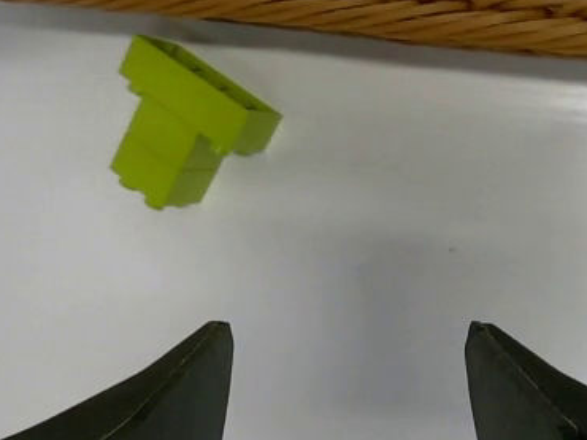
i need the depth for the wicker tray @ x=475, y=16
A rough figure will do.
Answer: About 18 cm from the camera.
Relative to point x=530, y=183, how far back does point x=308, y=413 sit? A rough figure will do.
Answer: 5 cm behind.
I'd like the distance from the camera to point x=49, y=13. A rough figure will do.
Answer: That's 33 cm.
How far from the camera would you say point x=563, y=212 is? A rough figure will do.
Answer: 23 cm or so.
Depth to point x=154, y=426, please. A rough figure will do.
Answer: Roughly 9 cm.
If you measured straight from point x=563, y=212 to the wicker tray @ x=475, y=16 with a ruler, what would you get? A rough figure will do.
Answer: About 9 cm, straight-line.
